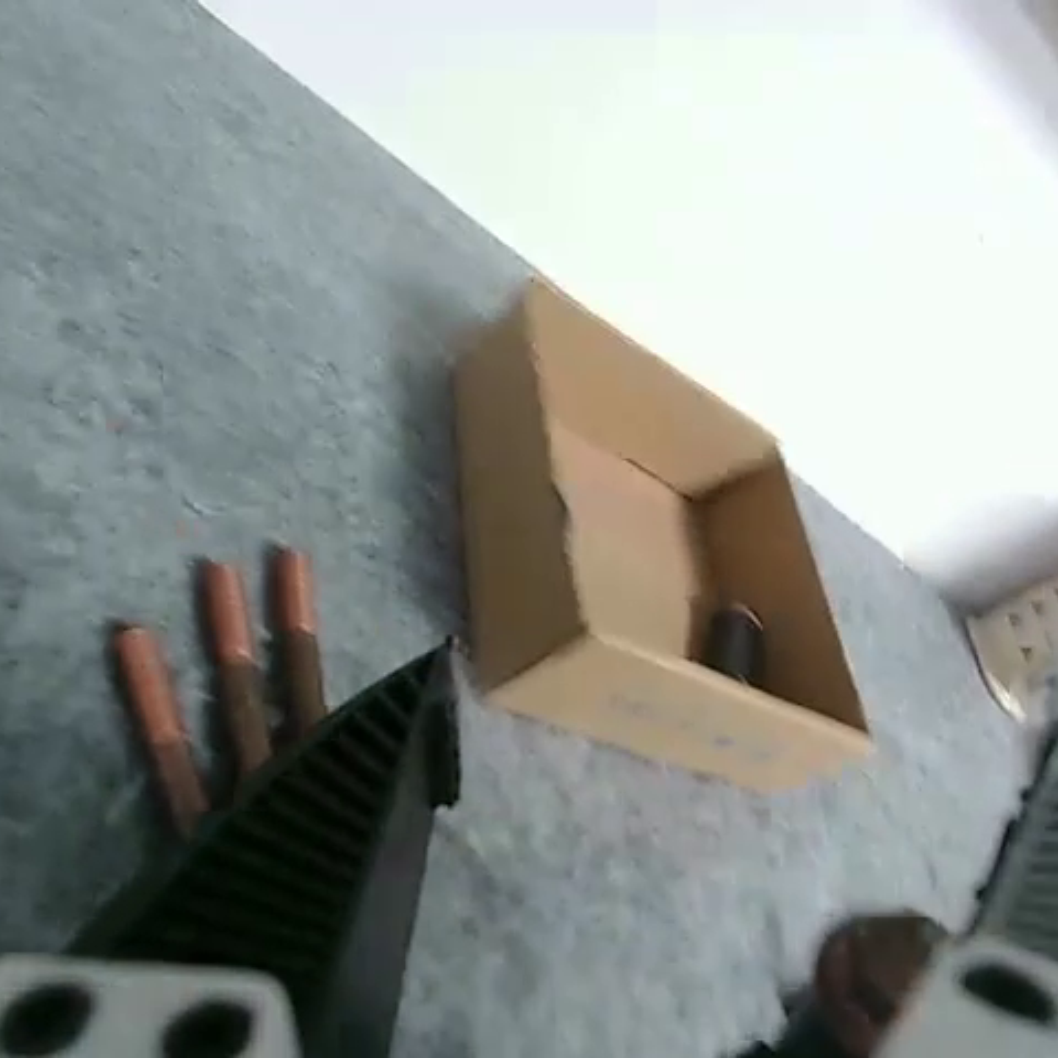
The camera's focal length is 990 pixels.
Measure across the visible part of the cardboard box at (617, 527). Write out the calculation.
Real span ≈ 18.3 cm
Opposite edges: (540, 281), (695, 771)
Span in the image = √((695 - 540)² + (771 - 281)²) = 514 px
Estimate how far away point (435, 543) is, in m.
0.324
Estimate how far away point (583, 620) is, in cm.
27.0
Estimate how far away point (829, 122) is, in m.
0.441
